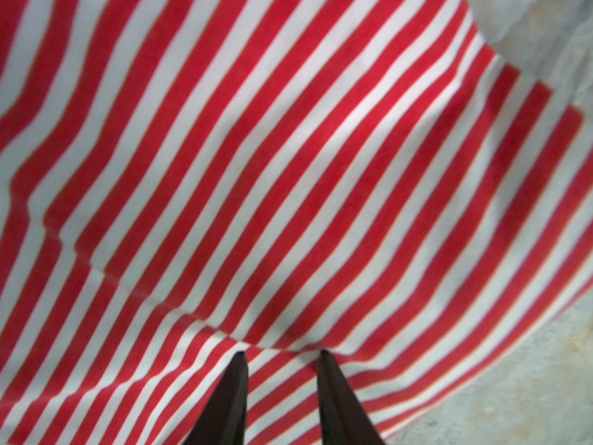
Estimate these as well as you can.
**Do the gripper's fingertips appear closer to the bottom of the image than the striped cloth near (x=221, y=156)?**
Yes.

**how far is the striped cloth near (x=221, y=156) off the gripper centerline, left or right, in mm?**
Roughly 18 mm to the left for the striped cloth near (x=221, y=156).

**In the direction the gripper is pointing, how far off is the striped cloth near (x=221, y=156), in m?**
0.020 m ahead.

